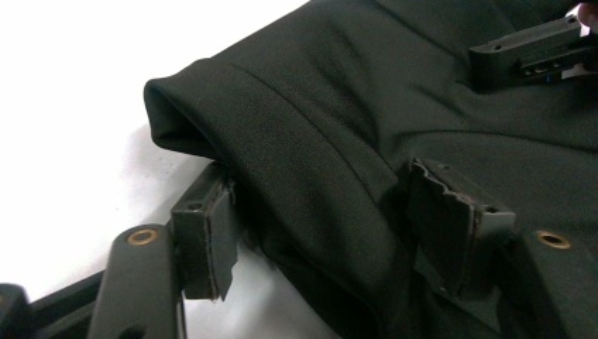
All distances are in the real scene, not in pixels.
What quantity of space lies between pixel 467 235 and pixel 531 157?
5.61 inches

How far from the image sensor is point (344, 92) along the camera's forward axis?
0.481ft

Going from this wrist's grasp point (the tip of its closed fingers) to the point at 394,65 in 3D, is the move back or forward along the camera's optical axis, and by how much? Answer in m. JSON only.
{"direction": "forward", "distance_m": 0.059}

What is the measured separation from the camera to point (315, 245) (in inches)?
3.39

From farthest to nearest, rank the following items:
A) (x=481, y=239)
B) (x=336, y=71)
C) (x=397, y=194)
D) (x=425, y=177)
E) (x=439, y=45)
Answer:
(x=439, y=45), (x=336, y=71), (x=397, y=194), (x=425, y=177), (x=481, y=239)

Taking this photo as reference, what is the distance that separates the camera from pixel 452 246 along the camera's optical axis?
77mm

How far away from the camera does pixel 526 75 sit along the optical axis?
18.6 cm

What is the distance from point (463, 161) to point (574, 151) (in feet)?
0.244

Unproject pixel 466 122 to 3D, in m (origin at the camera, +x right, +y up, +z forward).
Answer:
(0.100, 0.028, 0.179)

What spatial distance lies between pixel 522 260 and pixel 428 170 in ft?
0.123

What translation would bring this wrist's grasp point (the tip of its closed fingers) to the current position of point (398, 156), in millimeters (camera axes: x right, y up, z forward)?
(38, 13, 35)

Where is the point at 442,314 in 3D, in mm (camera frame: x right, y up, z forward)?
(46, -46, 96)

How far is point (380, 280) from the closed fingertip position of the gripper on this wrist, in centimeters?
3.8

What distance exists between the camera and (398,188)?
117mm

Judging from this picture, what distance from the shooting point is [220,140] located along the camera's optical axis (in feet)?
0.280

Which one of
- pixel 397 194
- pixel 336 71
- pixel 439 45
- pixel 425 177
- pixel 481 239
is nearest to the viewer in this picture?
pixel 481 239

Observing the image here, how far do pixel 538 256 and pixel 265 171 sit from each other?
0.066 metres

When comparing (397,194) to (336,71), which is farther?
(336,71)

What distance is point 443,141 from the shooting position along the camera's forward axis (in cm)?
16.8

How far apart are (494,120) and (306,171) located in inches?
5.98

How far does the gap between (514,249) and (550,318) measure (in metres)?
0.018

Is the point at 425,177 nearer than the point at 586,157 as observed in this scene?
Yes

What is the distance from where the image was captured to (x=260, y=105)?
0.305 feet

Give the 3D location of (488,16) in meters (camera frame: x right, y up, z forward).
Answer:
(0.126, 0.100, 0.199)

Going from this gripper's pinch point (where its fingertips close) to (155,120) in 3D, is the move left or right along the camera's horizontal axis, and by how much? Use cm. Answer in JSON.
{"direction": "left", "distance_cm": 5.4}

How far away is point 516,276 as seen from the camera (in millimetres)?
63

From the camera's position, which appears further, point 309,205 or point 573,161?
point 573,161
